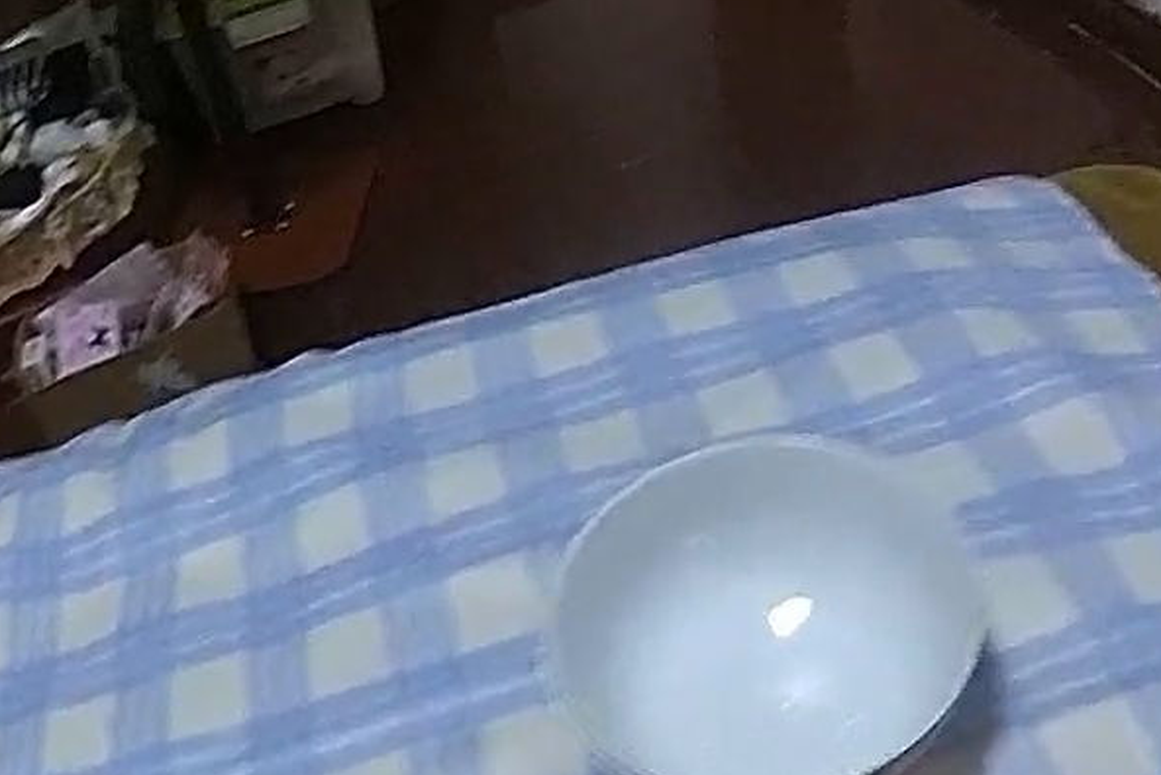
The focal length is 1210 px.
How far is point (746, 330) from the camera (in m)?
0.445
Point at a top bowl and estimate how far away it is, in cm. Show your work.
Location: (769, 619)
Opposite edges: (563, 698), (962, 548)
Size in pixels = sqrt((962 - 563)**2 + (698 - 548)**2) = 426 px
Real size ~ 10.8 cm
Distance = focal length * real size / size in pixels = 1210 * 10.8 / 426 = 30.7 cm
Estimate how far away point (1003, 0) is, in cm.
161.9
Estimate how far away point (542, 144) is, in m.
1.475
